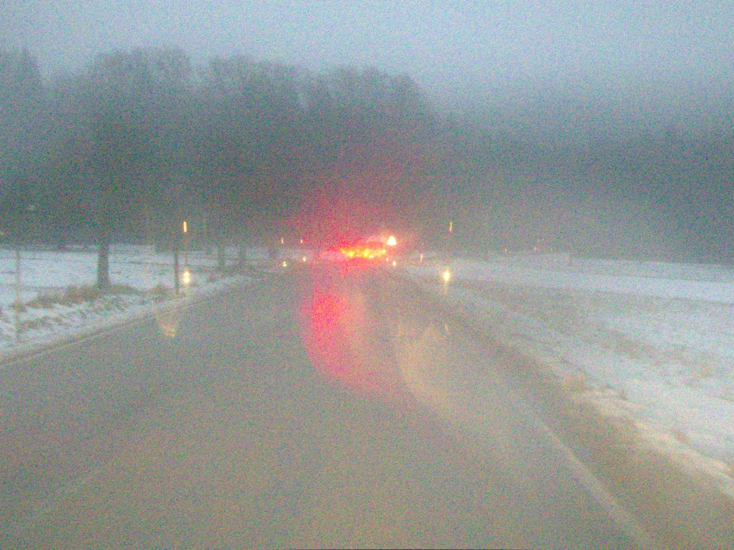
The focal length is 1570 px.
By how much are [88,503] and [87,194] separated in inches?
1759

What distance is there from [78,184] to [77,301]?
12.6 meters

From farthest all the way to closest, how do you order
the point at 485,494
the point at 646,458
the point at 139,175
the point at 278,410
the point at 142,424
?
1. the point at 139,175
2. the point at 278,410
3. the point at 142,424
4. the point at 646,458
5. the point at 485,494

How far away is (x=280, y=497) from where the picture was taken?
31.3 feet

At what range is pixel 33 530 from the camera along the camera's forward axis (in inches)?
337

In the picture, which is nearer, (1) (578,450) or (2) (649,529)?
(2) (649,529)

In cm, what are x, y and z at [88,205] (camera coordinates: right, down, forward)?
(-969, -242, 5490)

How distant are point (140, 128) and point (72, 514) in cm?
4551

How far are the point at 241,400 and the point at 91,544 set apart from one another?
7327mm

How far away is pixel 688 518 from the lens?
8871 millimetres

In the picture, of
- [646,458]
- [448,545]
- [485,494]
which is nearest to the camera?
[448,545]

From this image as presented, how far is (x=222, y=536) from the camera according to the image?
8539 millimetres

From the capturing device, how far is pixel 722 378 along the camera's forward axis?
22355 millimetres

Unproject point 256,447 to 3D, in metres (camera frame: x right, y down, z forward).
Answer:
(-0.85, 1.32, 12.13)

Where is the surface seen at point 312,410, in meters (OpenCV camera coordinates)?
(-0.51, 1.26, 14.74)

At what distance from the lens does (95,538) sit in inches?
326

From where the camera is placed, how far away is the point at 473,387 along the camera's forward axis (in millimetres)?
17231

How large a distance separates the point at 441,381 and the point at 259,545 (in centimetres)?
944

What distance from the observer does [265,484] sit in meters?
10.2

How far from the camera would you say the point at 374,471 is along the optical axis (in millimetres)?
10808

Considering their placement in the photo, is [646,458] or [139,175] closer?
[646,458]

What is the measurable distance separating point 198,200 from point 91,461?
37378 millimetres
